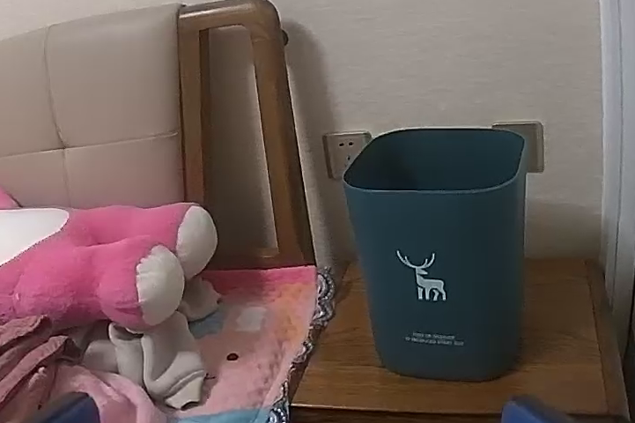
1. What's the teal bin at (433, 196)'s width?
Approx. 0.183 meters
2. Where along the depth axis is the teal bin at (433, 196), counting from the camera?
Approx. 0.644 meters
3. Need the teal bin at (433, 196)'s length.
Approx. 0.315 meters
